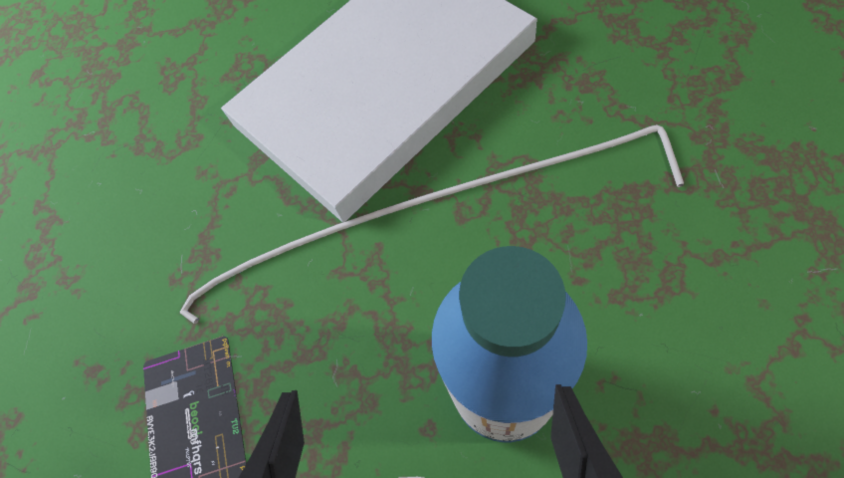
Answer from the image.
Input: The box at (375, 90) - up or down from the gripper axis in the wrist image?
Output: Up.
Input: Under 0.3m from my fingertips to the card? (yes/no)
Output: Yes.
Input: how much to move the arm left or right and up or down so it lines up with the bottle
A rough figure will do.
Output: Right by 0.02m, up by 0.02m.
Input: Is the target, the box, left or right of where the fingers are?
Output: Left.
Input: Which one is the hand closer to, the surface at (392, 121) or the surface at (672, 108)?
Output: The surface at (392, 121).
